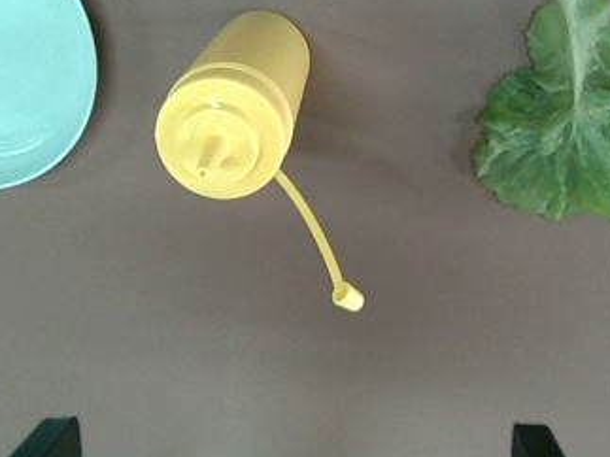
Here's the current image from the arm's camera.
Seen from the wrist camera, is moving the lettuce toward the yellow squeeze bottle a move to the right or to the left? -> Left.
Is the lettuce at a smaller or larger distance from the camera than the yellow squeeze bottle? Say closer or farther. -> Farther.
